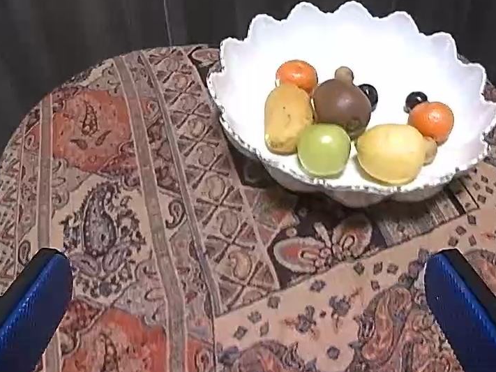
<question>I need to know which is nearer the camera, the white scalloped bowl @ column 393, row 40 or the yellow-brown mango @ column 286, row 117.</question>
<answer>yellow-brown mango</answer>
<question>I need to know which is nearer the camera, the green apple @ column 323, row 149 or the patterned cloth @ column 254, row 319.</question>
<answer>patterned cloth</answer>
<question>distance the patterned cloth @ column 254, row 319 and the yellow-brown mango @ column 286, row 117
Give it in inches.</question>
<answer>7.4</answer>
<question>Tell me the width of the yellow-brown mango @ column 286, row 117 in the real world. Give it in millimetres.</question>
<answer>46</answer>
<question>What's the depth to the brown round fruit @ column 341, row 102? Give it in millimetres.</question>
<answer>396</answer>
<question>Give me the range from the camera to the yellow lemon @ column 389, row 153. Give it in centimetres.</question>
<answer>35.1</answer>
